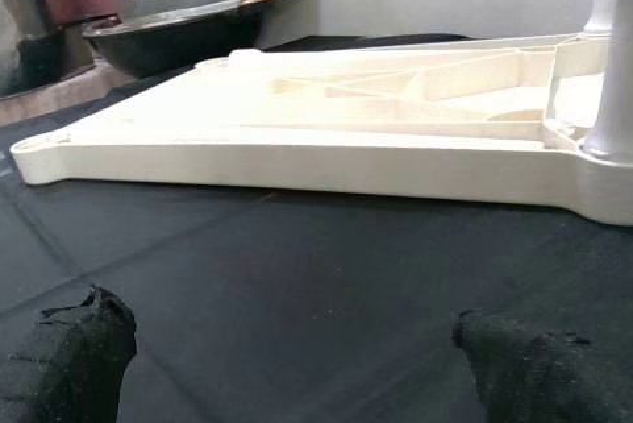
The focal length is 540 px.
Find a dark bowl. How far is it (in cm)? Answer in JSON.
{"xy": [148, 50], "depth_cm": 86.0}
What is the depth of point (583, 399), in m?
0.07
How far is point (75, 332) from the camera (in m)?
0.08
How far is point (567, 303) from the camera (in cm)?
22.9
